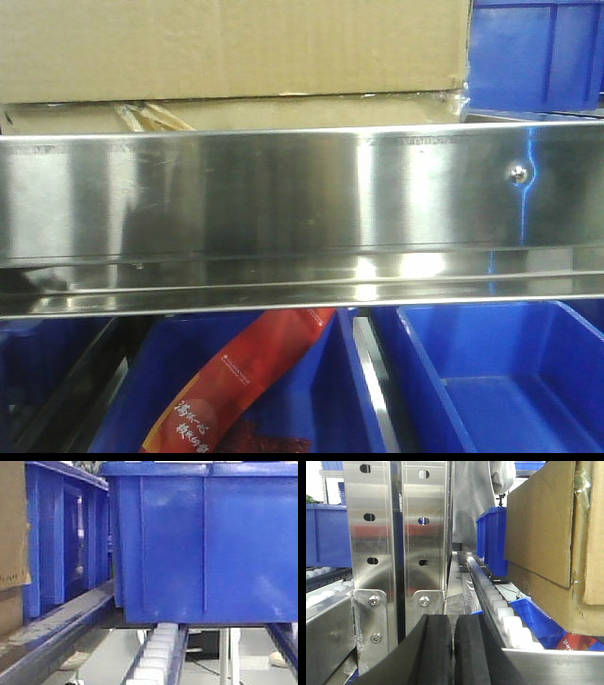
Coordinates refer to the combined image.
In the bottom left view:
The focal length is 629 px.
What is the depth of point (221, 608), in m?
0.700
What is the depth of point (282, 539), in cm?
67.9
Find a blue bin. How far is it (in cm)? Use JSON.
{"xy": [264, 540], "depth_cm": 67.9}
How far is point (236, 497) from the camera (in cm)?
66.4
